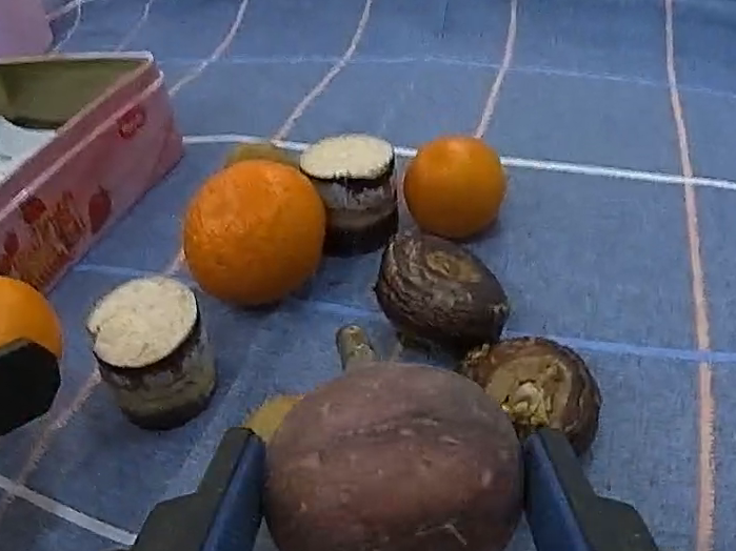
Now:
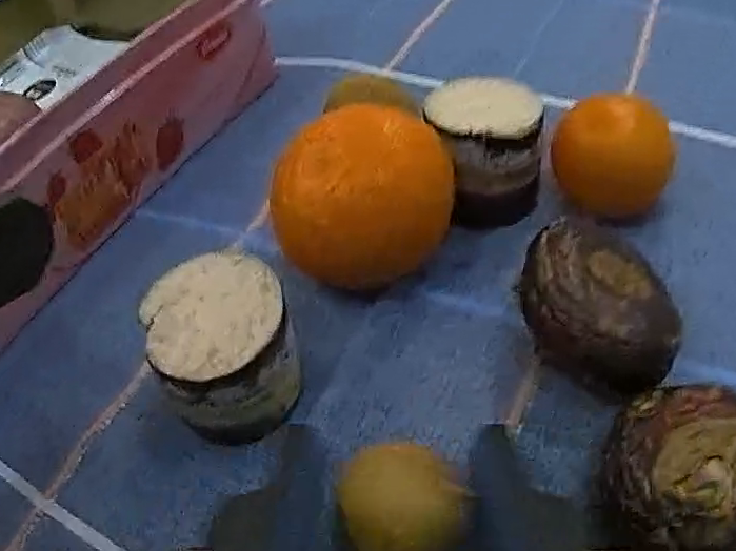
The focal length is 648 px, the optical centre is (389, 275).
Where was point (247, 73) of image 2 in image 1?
[160, 149]
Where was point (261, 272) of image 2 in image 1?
[179, 289]
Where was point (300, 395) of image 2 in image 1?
[215, 387]
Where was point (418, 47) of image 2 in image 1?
[302, 119]
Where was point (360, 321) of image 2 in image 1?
[259, 328]
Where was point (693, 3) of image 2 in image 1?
[540, 57]
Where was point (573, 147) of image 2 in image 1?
[419, 181]
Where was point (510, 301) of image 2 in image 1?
[373, 301]
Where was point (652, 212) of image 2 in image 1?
[492, 229]
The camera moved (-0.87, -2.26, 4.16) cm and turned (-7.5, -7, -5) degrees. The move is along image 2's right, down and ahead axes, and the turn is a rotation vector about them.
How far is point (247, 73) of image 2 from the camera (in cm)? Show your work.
Match in image 1: (160, 149)
Lens distortion: too large to triangulate
Depth by eye ≈ 22.5 cm
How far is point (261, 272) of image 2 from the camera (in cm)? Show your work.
Match in image 1: (179, 289)
Lens distortion: too large to triangulate
Depth by eye ≈ 13.5 cm
